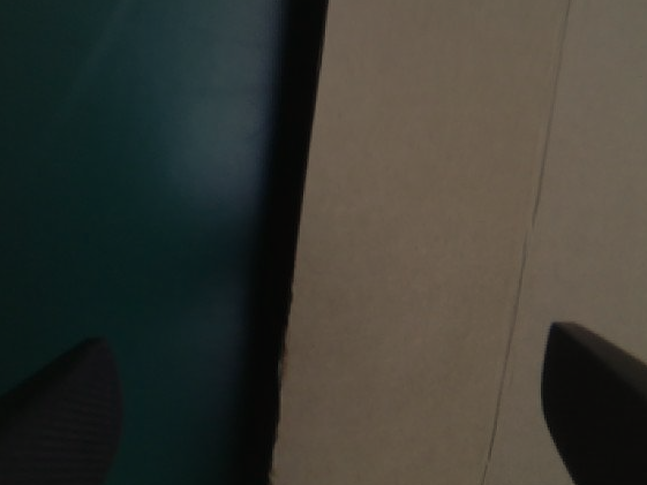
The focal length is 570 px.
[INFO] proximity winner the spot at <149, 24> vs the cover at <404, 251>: spot at <149, 24>
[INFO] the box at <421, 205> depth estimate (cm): 20.8
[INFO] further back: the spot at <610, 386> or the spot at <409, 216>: spot at <409, 216>
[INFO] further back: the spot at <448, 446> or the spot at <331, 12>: spot at <448, 446>
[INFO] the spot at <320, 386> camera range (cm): 20.6
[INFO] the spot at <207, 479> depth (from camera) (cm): 20.3
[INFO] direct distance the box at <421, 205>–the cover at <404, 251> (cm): 1.8
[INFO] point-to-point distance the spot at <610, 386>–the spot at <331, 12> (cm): 14.2
